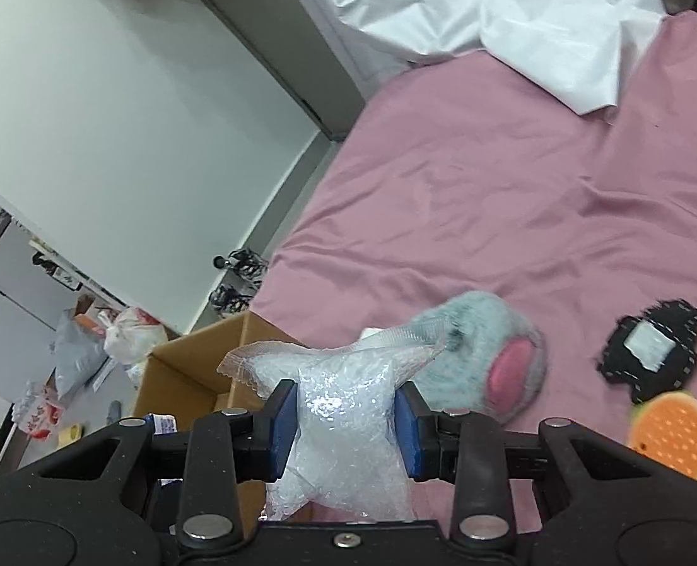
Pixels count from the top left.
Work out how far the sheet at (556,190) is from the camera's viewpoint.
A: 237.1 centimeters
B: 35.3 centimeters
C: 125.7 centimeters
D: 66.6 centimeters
B
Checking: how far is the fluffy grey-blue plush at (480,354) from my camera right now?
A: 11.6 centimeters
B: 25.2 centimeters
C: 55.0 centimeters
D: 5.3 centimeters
B
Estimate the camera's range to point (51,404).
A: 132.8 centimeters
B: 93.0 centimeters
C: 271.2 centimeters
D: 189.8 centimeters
D
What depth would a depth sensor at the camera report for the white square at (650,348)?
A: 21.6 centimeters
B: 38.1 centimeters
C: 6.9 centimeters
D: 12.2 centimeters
A
